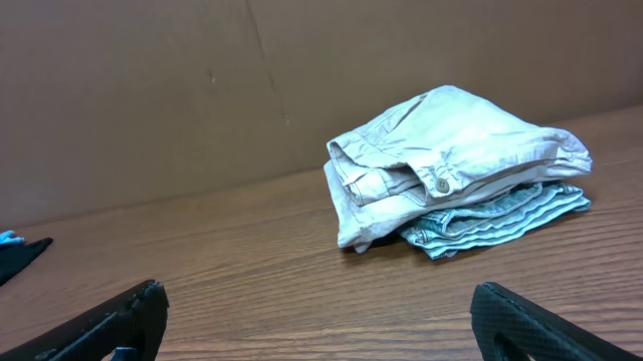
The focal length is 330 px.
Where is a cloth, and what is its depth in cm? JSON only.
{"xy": [487, 224], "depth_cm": 34.7}
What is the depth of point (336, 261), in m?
0.387
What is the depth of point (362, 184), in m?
0.391
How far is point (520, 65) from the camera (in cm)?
52.8
